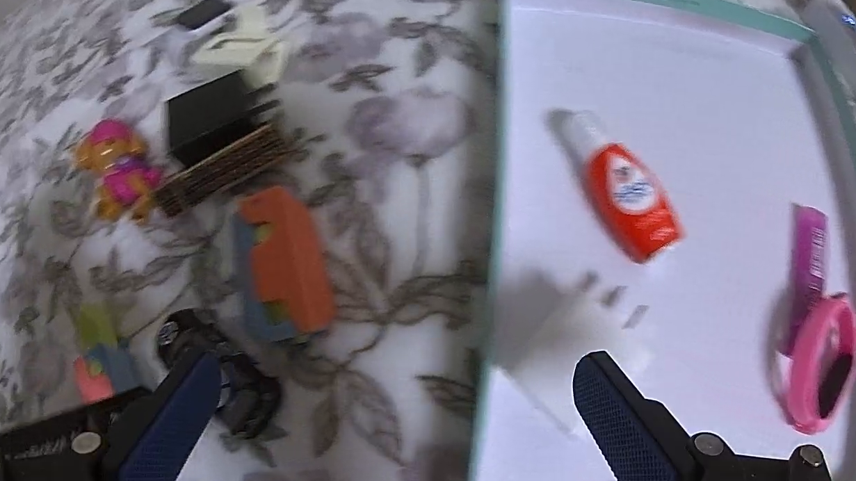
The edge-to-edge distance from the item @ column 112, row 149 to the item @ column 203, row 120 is 2.1 cm.
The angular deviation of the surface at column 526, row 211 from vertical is 89°.
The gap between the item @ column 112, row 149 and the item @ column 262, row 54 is 5.8 cm.
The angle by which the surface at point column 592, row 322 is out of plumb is 88°.
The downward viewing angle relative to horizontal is 71°.
